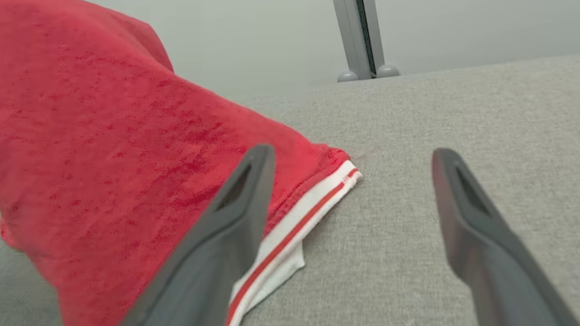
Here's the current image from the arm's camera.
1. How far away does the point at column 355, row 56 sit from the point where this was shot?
roughly 670 mm
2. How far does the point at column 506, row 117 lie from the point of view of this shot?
roughly 265 mm
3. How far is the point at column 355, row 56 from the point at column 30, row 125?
roughly 555 mm
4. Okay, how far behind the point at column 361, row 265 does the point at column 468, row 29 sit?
roughly 386 mm
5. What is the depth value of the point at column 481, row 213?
roughly 78 mm
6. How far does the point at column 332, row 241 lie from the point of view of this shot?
roughly 221 mm
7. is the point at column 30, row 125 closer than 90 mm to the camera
no
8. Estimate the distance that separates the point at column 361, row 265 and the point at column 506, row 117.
roughly 158 mm
